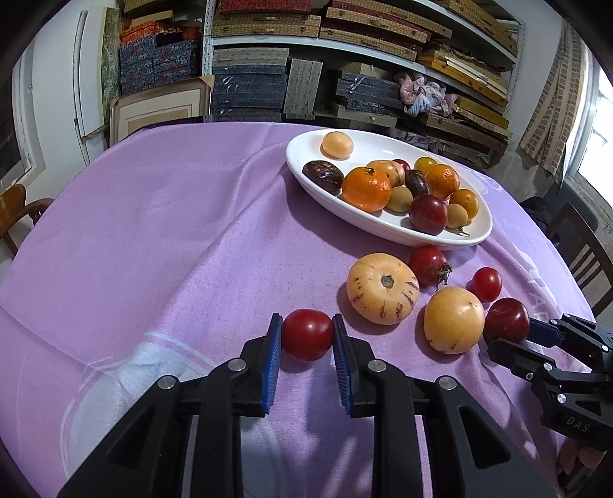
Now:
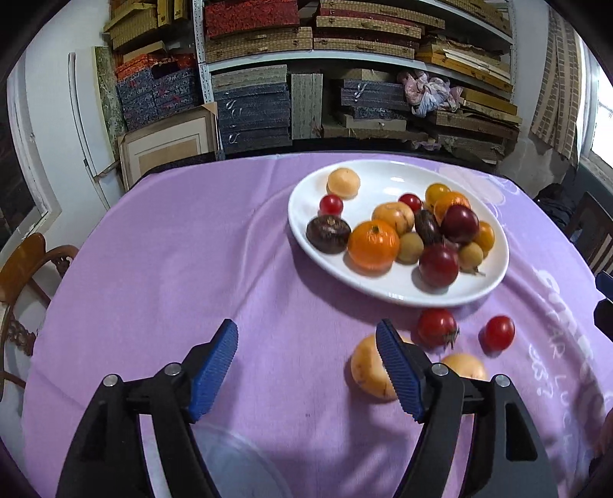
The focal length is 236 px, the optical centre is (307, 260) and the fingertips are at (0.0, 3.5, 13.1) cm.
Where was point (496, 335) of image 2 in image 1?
[484, 285]
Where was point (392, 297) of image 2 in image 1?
[386, 229]
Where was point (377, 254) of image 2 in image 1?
[370, 194]
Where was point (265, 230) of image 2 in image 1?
[259, 172]
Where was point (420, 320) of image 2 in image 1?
[411, 258]
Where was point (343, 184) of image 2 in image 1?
[337, 144]
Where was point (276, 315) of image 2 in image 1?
[266, 242]
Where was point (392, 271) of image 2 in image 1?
[382, 216]
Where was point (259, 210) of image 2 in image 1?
[254, 155]
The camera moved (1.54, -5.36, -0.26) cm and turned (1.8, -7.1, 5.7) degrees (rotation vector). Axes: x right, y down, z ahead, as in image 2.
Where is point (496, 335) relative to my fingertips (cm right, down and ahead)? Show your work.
In image 1: (484, 285)
Lens distortion: too large to triangulate
Depth by eye ~ 14.2 cm
Right of the camera ~ 15.7 cm
Down from the camera ~ 6.2 cm
Offset = (right, down, depth) - fingertips = (15.7, 6.2, 14.2) - (0.0, 3.5, 13.1) = (15.7, 2.7, 1.1) cm
Between the fingers? no
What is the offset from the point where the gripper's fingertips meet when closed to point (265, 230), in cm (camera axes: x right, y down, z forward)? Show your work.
In image 1: (259, 172)
Lens distortion: too large to triangulate
Depth by eye ~ 26.1 cm
Right of the camera = (x - centre x) * depth / focal length = (265 - 307) * 26.1 / 236 = -4.6 cm
Down from the camera = (y - centre y) * depth / focal length = (230 - 260) * 26.1 / 236 = -3.3 cm
Offset = (right, down, depth) - fingertips = (-4.6, -3.3, 26.1) - (0.0, 3.5, 13.1) = (-4.6, -6.8, 13.0) cm
Between the fingers? no
